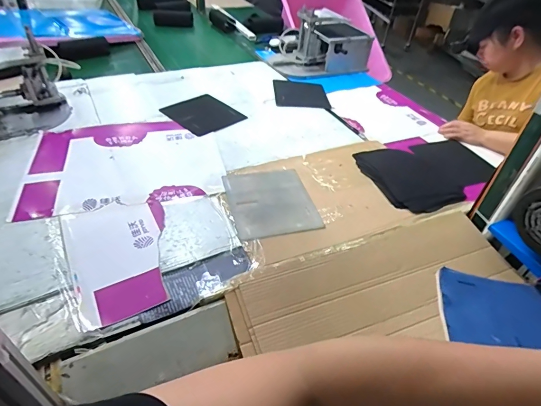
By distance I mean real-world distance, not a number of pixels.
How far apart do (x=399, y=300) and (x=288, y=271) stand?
214 millimetres

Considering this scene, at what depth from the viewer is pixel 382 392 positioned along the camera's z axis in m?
0.253

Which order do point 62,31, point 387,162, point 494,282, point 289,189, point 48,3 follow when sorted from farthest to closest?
1. point 48,3
2. point 62,31
3. point 387,162
4. point 289,189
5. point 494,282

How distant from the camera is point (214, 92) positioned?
131.6cm

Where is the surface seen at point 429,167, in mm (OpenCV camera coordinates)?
(462, -104, 1047)

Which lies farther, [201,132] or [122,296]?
[201,132]

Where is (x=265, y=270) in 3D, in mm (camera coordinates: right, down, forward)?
(-10, 127, 683)

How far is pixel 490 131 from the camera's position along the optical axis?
3.829 ft

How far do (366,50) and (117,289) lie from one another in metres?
1.399

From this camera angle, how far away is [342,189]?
935mm

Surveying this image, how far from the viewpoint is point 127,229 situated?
0.768 m

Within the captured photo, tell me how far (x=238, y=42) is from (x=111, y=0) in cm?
101.9

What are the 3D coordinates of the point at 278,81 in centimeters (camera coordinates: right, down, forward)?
(3.1, -48.0, 142.0)

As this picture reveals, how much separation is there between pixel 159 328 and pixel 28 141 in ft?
2.263

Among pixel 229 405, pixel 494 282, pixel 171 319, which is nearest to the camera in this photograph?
pixel 229 405

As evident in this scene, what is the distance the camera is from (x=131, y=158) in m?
0.979

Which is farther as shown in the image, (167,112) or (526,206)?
(167,112)

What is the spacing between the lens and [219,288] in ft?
2.143

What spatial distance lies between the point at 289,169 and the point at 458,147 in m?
0.609

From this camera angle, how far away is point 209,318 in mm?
627

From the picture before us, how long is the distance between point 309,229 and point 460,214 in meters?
0.357

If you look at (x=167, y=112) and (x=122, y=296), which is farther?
(x=167, y=112)

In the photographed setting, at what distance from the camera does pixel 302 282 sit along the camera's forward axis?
67.8cm
